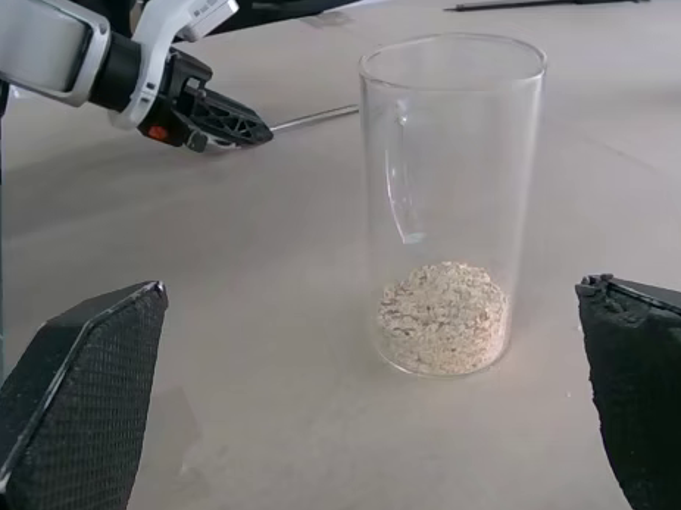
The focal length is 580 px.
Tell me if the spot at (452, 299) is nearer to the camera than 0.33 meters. yes
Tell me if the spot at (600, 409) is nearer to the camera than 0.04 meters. no
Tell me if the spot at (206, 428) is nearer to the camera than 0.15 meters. no
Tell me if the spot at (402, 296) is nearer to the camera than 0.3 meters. yes
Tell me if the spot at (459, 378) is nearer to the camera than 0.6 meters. yes
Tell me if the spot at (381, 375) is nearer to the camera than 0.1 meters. no
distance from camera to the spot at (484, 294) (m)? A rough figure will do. about 0.23 meters
